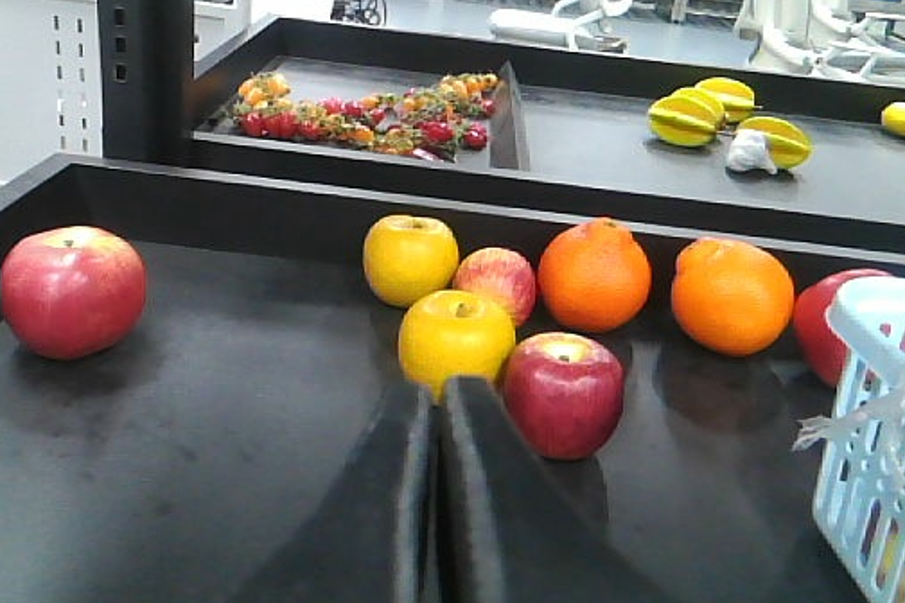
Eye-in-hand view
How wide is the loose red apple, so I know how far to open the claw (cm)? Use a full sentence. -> From the image, the width of the loose red apple is estimated at 8cm.
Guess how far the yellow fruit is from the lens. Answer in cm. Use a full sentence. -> From where the picture was taken, the yellow fruit is about 60cm away.
